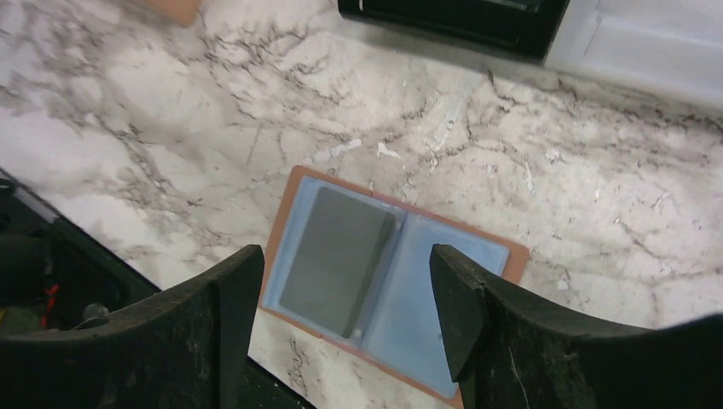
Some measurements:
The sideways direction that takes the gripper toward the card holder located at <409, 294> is right.
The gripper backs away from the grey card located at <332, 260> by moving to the right.
